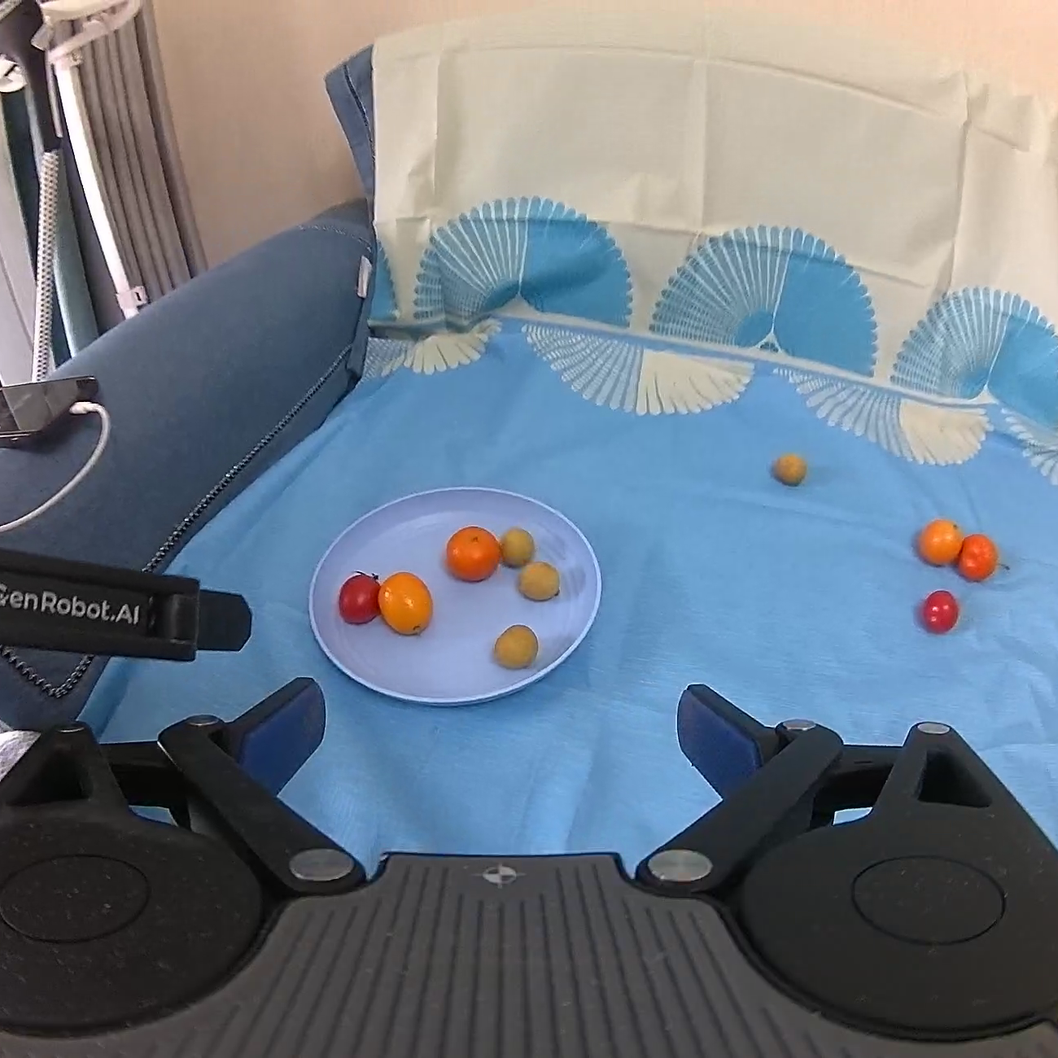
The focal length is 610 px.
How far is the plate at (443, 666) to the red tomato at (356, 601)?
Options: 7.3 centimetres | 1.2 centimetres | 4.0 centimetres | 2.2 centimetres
7.3 centimetres
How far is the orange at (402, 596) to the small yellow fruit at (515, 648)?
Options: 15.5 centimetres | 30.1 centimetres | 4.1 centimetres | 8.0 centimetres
8.0 centimetres
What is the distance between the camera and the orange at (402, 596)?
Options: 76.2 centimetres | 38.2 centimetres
38.2 centimetres
